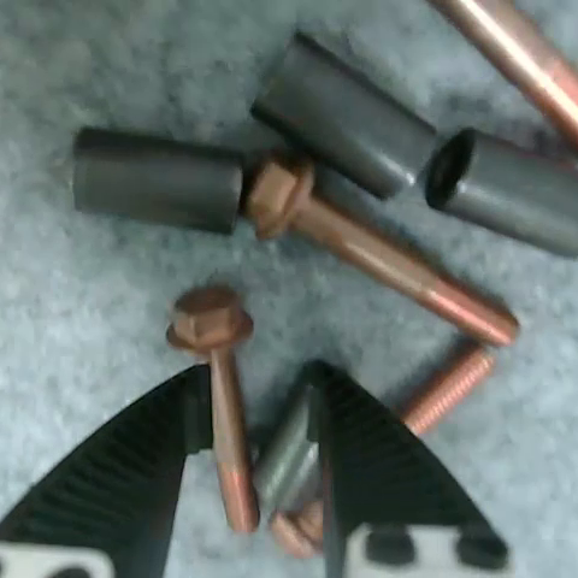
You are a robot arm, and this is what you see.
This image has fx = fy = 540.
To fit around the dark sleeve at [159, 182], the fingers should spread 17 mm.
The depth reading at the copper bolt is 138 mm.
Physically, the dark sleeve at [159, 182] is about 34 mm in length.
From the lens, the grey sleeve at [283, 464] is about 136 mm away.
